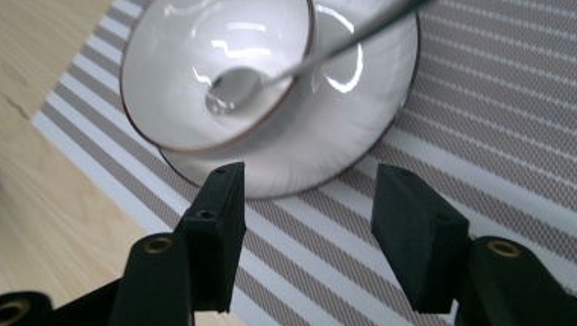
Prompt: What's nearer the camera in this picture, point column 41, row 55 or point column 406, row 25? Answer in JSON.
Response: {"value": "point column 406, row 25"}

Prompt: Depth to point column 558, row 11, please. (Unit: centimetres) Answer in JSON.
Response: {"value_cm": 19.2}

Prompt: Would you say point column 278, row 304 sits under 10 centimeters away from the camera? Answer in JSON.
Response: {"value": false}

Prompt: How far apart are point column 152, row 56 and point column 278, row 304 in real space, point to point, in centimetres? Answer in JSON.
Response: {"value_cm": 16.5}

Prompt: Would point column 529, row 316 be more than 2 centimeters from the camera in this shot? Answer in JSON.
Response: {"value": true}

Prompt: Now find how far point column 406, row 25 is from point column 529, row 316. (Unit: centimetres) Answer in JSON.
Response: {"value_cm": 17.2}

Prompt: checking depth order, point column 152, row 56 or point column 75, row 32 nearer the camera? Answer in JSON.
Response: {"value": "point column 152, row 56"}

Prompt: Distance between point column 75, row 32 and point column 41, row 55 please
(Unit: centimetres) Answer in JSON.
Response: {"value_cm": 4.6}

